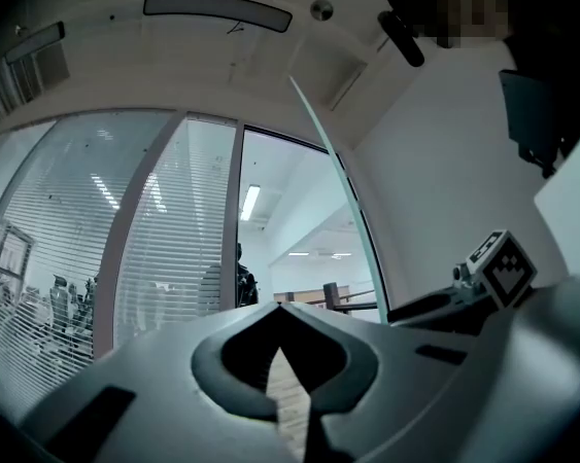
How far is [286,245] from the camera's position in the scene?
332.3 cm

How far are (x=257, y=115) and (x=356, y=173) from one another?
102.8 centimetres

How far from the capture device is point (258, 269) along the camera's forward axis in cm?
426.4

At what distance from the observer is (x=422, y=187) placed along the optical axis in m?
0.93

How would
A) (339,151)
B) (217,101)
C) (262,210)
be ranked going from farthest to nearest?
(262,210) > (339,151) > (217,101)

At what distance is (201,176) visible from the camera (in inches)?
26.41

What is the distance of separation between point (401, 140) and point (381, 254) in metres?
0.98

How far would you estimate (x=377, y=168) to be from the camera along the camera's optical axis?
4.181 feet

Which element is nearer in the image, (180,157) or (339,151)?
(180,157)

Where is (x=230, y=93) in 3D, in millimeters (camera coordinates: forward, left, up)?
(1144, 572, 1371)

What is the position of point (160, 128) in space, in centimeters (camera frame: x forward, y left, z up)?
(65.5, 79.0, 63.6)

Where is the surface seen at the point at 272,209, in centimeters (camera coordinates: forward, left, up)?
(413.8, 47.3, 60.1)

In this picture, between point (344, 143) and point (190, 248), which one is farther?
point (344, 143)

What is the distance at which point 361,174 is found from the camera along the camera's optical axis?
53.60 inches

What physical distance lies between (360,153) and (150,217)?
69.99 inches

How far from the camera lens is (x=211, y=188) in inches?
26.35

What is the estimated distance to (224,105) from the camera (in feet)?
3.27

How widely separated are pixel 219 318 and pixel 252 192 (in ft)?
9.15

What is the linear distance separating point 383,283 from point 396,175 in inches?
34.49

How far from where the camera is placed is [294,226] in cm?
310.9

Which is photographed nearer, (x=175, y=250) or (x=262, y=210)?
(x=175, y=250)

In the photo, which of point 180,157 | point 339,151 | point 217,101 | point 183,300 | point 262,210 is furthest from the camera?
point 262,210

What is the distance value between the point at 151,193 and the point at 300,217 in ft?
8.37
